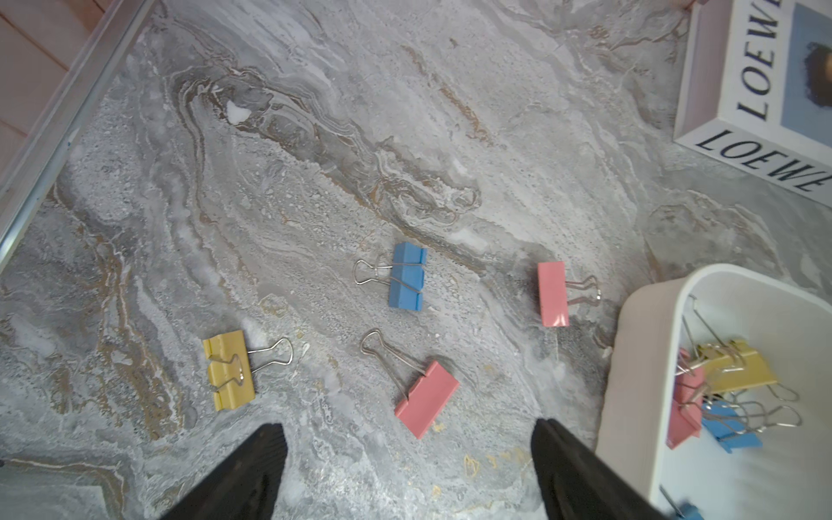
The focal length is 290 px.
If this photo were flipped top to bottom, would the pink binder clip at 423,403 appear to the left or right of the blue clip at 732,439? left
If the frame were rotated by two half-turns, where would the blue clip at 732,439 sit relative to the pink binder clip at 423,403, left or right? right
If the frame stays fixed, which way must the picture move to put the yellow clip at 229,369 in the centre, right or left? right
Imagine arms parked at each side of the frame. Which arm, right or left, would need to stretch less to reach the yellow clip at 229,369? left
